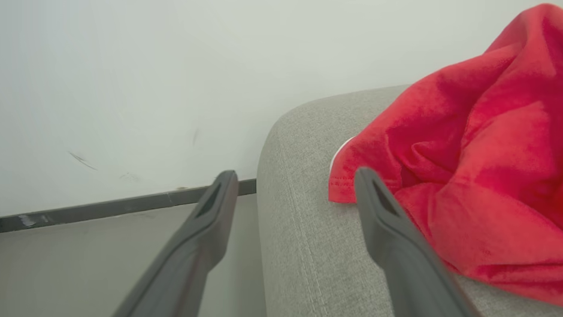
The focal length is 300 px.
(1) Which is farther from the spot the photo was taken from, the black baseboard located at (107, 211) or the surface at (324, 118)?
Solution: The black baseboard located at (107, 211).
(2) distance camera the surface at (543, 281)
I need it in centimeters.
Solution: Approximately 14.1 centimeters.
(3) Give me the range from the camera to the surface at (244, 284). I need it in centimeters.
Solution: Approximately 60.2 centimeters.
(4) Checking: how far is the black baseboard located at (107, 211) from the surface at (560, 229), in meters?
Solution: Approximately 0.896 meters.
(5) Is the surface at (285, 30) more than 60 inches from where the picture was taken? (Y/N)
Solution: N.
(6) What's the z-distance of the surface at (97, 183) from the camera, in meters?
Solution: Approximately 0.745 meters.
